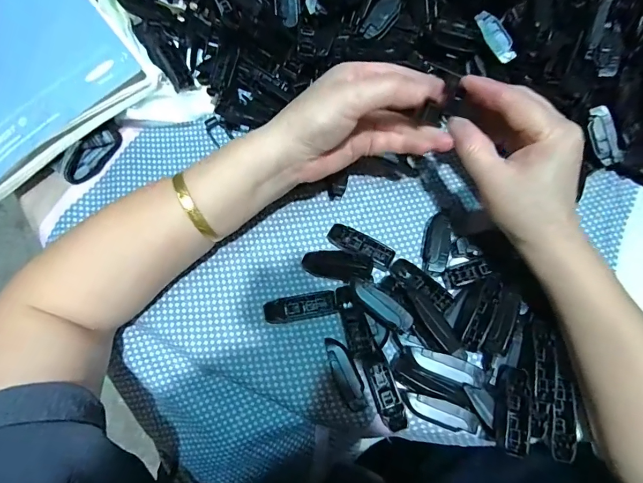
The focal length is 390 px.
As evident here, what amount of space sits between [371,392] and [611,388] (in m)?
0.158

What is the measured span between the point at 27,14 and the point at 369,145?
0.413 meters

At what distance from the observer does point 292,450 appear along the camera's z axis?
358 millimetres

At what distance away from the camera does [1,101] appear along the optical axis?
432mm

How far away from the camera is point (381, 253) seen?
1.045ft

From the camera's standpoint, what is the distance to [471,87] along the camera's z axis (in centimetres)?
26.2

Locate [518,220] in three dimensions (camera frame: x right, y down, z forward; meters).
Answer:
(0.126, -0.014, 0.250)

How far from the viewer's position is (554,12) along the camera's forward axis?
320 mm

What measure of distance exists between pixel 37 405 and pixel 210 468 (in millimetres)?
177

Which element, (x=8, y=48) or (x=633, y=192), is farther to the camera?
(x=8, y=48)

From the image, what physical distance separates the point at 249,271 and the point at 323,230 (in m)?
0.072

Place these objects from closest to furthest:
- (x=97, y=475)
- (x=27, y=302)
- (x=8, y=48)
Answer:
(x=97, y=475), (x=27, y=302), (x=8, y=48)

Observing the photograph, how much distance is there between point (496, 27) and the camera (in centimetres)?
33.2

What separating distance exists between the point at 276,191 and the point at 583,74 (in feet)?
0.884

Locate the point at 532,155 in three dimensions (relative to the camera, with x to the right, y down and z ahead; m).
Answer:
(0.129, -0.053, 0.239)

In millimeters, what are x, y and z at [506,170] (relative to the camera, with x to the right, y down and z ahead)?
(117, -45, 248)

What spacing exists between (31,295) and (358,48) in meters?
0.307

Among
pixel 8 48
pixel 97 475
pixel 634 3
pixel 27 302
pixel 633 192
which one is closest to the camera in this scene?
pixel 97 475

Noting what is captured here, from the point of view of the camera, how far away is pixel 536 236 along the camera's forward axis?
0.809 feet

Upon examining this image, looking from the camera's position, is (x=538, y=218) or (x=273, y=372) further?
(x=273, y=372)

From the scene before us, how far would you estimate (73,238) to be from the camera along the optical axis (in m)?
0.271

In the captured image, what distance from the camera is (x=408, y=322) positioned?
0.276 metres

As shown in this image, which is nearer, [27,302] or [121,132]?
[27,302]
